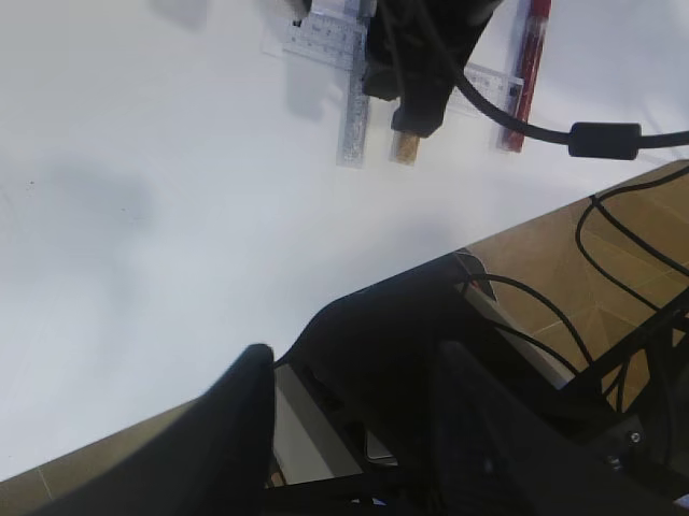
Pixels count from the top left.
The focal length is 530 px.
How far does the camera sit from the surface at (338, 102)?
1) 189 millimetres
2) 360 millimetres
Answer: 2
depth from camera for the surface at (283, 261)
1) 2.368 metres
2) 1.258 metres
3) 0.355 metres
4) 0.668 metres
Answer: 3
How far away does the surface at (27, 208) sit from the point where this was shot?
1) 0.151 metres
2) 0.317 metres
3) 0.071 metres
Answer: 2
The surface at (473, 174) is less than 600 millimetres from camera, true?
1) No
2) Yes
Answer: 2
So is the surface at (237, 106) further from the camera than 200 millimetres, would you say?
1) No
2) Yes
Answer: 2
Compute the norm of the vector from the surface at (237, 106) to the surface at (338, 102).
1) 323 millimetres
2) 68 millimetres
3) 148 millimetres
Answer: 2
